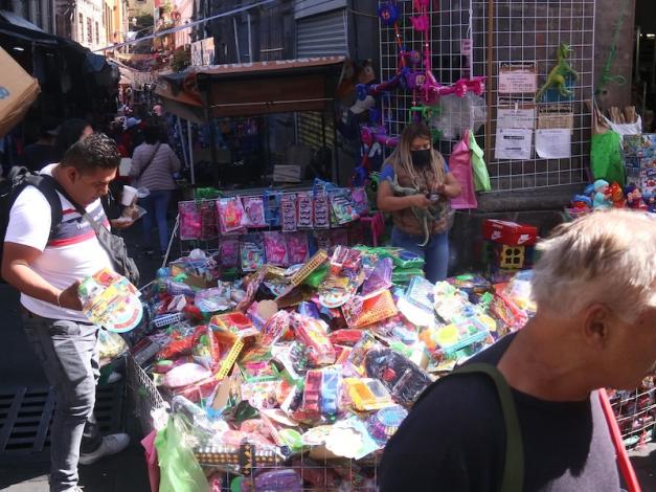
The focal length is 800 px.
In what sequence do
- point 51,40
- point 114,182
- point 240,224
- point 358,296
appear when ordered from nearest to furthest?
point 358,296, point 240,224, point 114,182, point 51,40

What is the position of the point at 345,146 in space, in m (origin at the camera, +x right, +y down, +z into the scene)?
(0.21, -1.19, 9.44)

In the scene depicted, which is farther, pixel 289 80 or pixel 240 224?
pixel 289 80

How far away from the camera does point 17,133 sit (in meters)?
12.3

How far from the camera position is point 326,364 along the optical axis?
13.3 ft

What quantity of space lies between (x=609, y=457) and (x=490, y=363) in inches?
14.1

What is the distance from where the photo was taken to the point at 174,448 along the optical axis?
3.23m

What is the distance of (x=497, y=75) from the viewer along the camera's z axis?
6932 millimetres

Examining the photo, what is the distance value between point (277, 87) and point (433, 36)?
1.81 metres

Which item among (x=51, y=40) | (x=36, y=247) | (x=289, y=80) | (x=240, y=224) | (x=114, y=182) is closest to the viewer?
(x=36, y=247)

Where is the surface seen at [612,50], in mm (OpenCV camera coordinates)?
(2618, -1797, 7183)

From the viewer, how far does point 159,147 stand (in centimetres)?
1000

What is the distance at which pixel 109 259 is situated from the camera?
3928 mm

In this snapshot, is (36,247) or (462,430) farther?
(36,247)

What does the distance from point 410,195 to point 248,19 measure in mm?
12959

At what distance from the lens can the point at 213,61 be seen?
22.2m

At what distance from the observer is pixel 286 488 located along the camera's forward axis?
3.33m

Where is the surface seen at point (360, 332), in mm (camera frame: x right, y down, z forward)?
(176, 465, 4282)

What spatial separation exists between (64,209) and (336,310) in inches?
62.3

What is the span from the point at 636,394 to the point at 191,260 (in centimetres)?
322

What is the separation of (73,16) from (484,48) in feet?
79.5

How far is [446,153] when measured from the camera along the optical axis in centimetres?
719

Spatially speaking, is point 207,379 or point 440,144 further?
point 440,144
